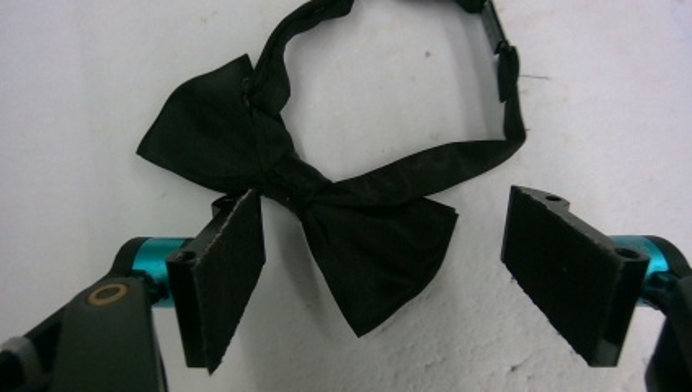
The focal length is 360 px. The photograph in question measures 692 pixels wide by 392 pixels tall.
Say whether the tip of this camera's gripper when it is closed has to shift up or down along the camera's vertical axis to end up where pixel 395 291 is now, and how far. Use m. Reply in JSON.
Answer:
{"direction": "down", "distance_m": 0.022}

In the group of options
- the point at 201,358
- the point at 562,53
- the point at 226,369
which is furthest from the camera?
the point at 562,53

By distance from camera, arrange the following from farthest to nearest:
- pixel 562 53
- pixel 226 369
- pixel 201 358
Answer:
1. pixel 562 53
2. pixel 226 369
3. pixel 201 358

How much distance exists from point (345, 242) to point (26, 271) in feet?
0.337

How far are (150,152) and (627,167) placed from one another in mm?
166

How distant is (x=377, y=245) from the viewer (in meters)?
0.105

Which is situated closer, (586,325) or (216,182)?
(586,325)

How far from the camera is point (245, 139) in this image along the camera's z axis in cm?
11.1

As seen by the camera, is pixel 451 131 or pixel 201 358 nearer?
pixel 201 358

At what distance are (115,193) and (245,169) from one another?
0.156 ft

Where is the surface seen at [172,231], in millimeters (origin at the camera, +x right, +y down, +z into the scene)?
(-58, 12, 117)

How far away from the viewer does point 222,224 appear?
73 mm

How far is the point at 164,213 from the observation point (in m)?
0.118

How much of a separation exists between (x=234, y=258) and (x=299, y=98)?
70mm

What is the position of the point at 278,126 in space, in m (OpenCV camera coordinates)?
(-0.022, -0.022, 0.113)

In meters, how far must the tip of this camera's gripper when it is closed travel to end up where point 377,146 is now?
0.027

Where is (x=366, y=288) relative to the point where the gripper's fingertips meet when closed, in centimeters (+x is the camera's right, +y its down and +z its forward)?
(-0.3, 2.1, -0.6)

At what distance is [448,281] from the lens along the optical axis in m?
0.118

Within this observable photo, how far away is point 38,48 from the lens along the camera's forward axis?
12.6 centimetres

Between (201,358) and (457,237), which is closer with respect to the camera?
(201,358)

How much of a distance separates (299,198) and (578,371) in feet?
0.350

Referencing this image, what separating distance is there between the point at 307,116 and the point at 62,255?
0.303ft

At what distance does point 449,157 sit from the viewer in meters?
0.116

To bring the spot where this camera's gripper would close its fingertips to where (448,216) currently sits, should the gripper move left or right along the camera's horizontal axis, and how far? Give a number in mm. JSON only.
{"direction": "right", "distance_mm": 22}

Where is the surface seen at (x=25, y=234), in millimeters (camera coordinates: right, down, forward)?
(-105, 13, 115)

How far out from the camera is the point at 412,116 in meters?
0.128

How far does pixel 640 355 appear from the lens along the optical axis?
0.382 feet
